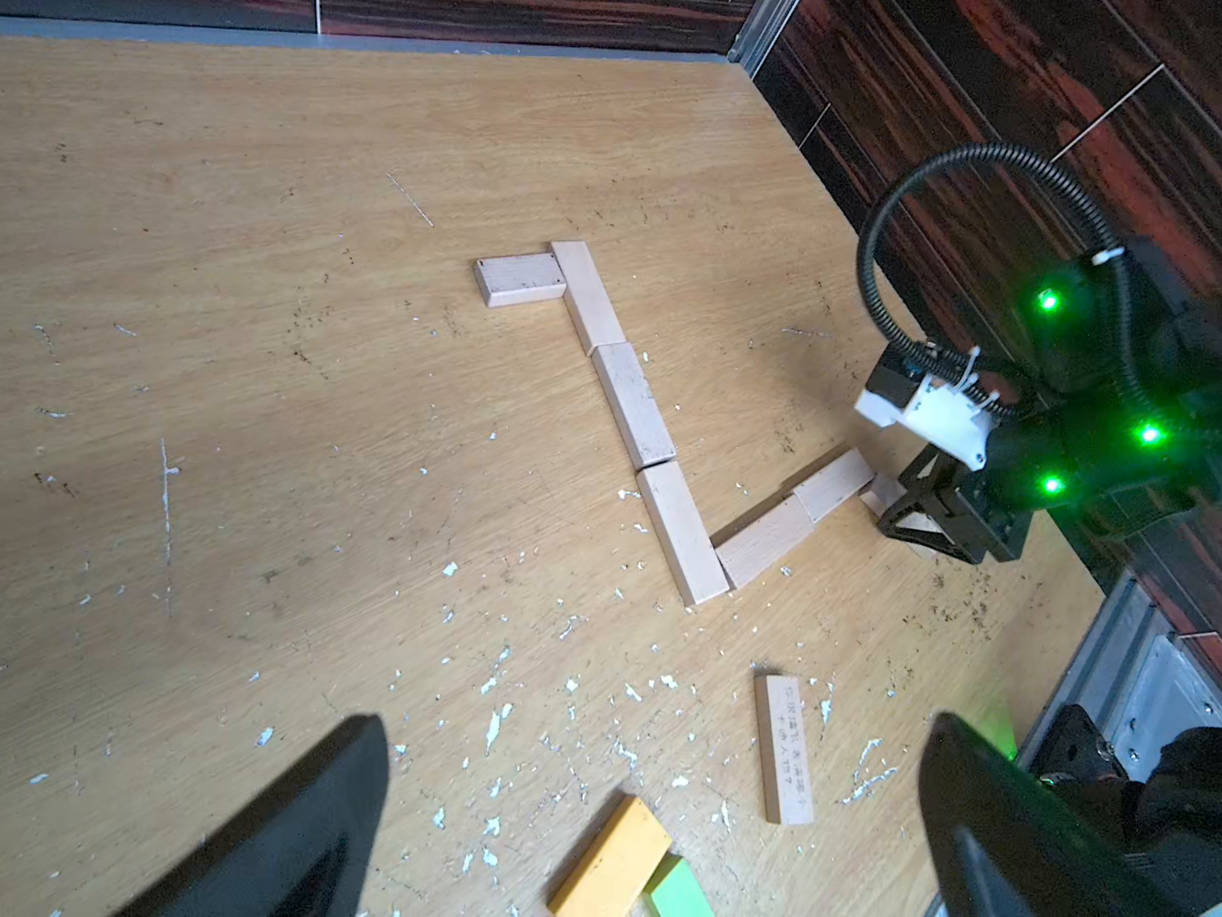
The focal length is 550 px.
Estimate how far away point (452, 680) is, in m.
0.287
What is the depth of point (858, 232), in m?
0.686
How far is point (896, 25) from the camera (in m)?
0.591
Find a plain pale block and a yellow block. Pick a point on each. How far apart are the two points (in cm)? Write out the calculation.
Plain pale block: at (587, 299), depth ≈ 41.8 cm
Yellow block: at (625, 853), depth ≈ 27.5 cm
Offset across the image ≈ 29.2 cm
Depth offset = 41.8 - 27.5 = 14.3 cm
Total distance = √(offset across the image² + depth offset²) = √(29.2² + 14.3²) = 32.5 cm
